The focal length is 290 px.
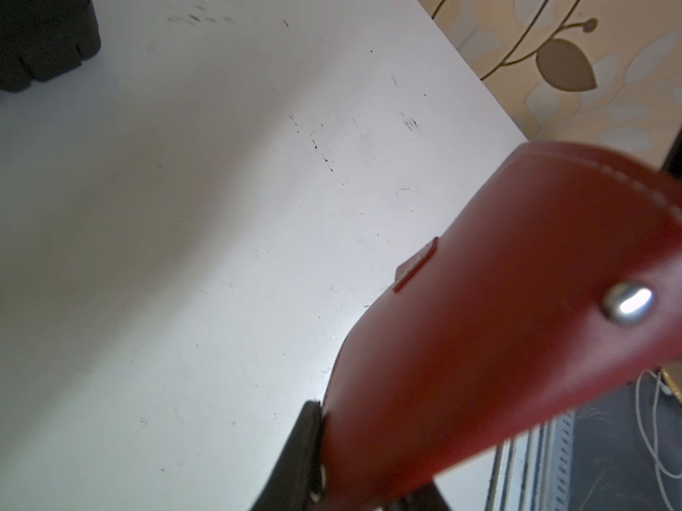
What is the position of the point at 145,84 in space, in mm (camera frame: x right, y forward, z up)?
(-152, 228, 125)

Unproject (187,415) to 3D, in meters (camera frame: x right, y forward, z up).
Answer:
(-0.101, 0.194, -0.100)

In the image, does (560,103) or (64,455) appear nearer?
(64,455)

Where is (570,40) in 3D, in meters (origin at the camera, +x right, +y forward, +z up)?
(0.359, 0.428, 0.315)

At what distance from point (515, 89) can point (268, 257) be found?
21.46 inches

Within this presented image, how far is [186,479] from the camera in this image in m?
0.186

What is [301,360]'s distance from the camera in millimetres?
234

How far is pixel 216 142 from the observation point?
0.243 m

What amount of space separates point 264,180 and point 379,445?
22.9 centimetres

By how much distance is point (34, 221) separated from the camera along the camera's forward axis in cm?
18.2

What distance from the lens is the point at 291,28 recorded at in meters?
0.306

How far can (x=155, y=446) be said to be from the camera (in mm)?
183

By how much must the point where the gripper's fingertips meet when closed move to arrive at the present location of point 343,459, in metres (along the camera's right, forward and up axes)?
(-0.003, -0.027, 0.004)

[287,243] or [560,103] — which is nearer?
[287,243]

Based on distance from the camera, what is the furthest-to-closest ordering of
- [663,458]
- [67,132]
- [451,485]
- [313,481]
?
[663,458] → [451,485] → [67,132] → [313,481]

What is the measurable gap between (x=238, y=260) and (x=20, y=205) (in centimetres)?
12.8

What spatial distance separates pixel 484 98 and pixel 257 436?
0.529 meters

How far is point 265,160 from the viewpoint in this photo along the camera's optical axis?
258mm

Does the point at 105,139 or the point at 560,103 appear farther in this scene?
the point at 560,103

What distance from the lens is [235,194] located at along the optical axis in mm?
240

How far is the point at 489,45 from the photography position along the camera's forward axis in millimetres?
480

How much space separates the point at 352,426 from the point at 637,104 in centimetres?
66.2

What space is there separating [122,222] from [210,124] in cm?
10.0

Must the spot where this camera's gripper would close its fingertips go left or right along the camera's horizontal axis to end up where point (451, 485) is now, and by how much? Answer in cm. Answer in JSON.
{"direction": "right", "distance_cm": 10.2}

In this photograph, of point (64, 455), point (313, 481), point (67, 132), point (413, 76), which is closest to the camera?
point (313, 481)

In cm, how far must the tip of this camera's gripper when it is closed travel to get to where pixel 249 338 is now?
14.5

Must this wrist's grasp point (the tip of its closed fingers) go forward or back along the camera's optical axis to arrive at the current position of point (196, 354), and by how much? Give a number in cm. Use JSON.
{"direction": "forward", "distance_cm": 10.8}
